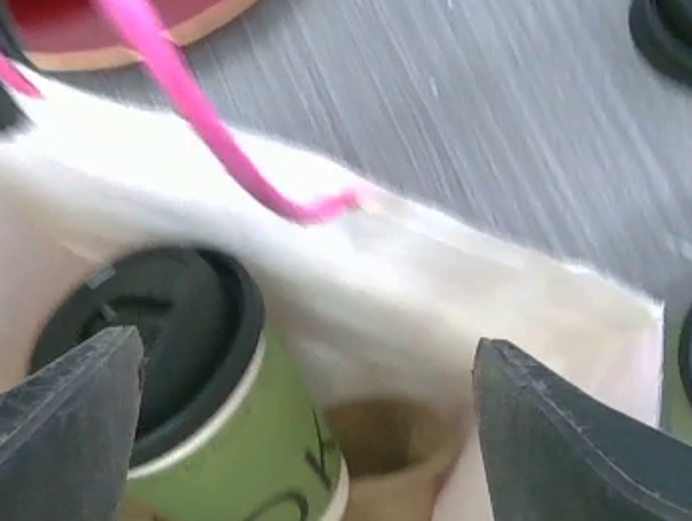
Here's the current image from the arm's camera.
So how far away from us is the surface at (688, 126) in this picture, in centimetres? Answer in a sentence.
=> The distance between the lens and the surface at (688, 126) is 43.5 cm.
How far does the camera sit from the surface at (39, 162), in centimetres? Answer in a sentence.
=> The range from the camera to the surface at (39, 162) is 22.4 cm.
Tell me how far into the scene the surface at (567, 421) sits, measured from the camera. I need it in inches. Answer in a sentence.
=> Along the camera's viewing axis, the surface at (567, 421) is 4.0 in out.
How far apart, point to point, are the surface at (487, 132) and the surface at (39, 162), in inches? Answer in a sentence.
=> The surface at (487, 132) and the surface at (39, 162) sit about 10.8 in from each other.
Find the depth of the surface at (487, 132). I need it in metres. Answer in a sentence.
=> In camera coordinates, the surface at (487, 132) has a depth of 0.437 m.
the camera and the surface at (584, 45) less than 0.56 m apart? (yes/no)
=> yes
